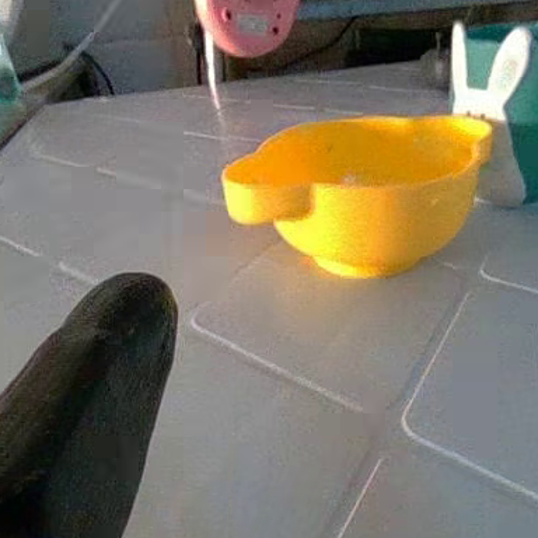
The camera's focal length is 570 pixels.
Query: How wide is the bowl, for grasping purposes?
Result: 0.114 metres
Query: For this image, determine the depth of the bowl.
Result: 0.236 metres
